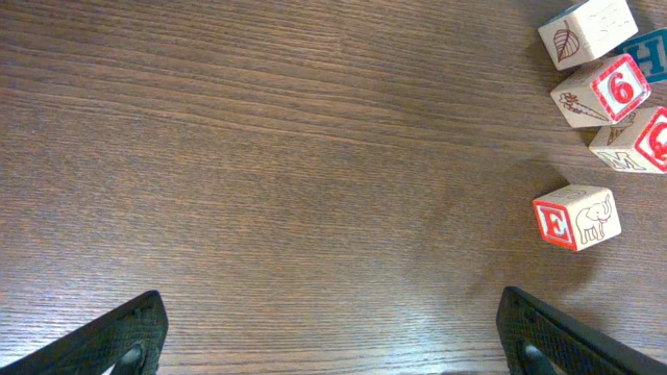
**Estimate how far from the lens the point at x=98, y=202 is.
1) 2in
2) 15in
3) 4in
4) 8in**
4) 8in

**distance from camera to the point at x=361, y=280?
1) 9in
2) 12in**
1) 9in

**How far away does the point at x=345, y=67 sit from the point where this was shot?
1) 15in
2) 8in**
2) 8in

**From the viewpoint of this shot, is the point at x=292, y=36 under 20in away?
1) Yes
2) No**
1) Yes

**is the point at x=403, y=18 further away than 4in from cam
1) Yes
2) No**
1) Yes

